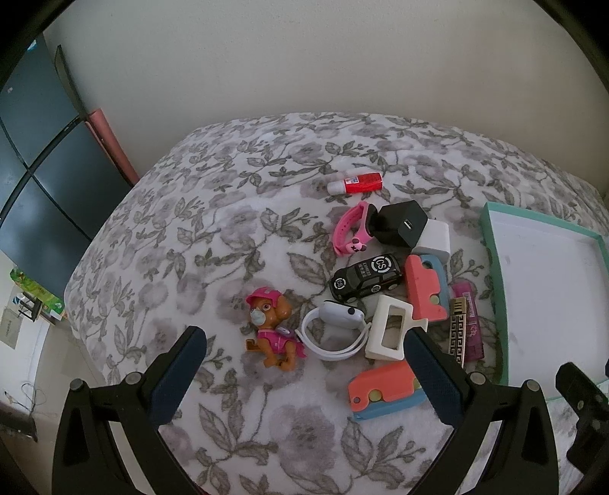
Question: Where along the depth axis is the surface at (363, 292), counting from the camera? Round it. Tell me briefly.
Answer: From where the picture was taken, the surface at (363, 292) is about 21 centimetres away.

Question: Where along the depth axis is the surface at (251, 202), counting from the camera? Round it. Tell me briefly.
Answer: From where the picture was taken, the surface at (251, 202) is about 33 centimetres away.

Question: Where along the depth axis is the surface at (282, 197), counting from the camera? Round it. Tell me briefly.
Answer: From where the picture was taken, the surface at (282, 197) is about 32 centimetres away.

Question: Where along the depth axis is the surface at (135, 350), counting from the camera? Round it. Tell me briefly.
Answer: From where the picture was taken, the surface at (135, 350) is about 24 centimetres away.

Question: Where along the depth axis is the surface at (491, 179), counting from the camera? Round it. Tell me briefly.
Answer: From where the picture was taken, the surface at (491, 179) is about 26 centimetres away.

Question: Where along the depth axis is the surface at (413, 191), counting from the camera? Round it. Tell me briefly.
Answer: From where the picture was taken, the surface at (413, 191) is about 28 centimetres away.

